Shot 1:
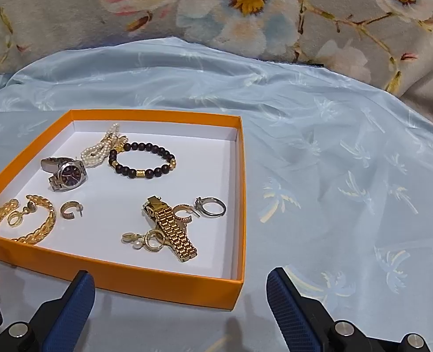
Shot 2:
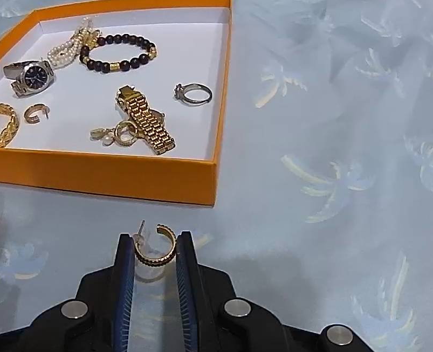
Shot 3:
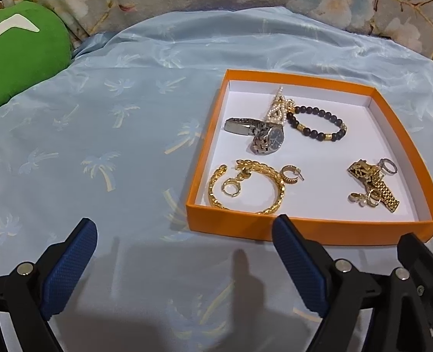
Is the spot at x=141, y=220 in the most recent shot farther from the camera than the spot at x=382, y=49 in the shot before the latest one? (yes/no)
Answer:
No.
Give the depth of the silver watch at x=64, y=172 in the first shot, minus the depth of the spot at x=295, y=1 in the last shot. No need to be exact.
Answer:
-6 inches.
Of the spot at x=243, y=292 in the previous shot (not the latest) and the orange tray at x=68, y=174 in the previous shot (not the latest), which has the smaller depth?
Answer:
The spot at x=243, y=292 in the previous shot (not the latest).
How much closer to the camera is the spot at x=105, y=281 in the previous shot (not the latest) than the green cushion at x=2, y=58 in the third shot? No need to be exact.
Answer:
8 inches.
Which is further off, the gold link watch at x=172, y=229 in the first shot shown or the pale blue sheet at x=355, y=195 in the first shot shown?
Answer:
The pale blue sheet.
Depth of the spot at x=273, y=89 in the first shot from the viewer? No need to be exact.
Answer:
16 inches.
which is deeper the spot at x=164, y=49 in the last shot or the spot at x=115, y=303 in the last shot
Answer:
The spot at x=164, y=49 in the last shot.
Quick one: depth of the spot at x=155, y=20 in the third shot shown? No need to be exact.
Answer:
15 inches.
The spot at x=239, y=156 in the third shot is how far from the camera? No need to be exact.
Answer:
8 inches.
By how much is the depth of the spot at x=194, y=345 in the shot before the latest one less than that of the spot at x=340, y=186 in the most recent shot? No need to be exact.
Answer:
4 inches.
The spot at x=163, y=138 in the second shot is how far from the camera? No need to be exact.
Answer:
7 inches.
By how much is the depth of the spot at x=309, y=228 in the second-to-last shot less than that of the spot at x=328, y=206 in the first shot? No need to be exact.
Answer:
3 inches.
